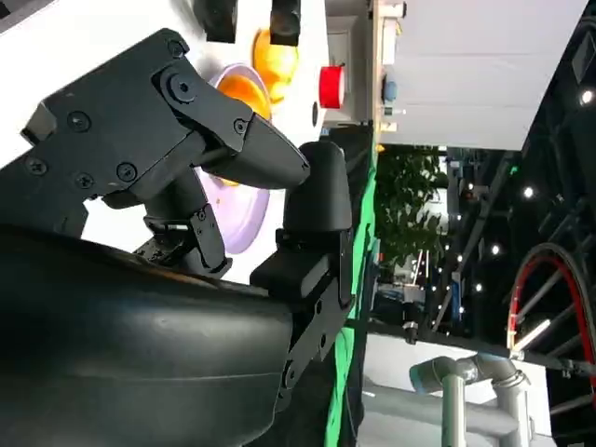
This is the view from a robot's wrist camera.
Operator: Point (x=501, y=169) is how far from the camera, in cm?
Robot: 422.7 centimeters.
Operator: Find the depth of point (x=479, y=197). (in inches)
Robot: 180.0 inches.
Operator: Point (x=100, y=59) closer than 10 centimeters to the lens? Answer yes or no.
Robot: No.
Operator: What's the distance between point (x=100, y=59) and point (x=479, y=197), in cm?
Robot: 497.9 centimeters.
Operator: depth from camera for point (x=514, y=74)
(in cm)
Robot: 213.8 centimeters.
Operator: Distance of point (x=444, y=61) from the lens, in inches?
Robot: 86.6 inches.
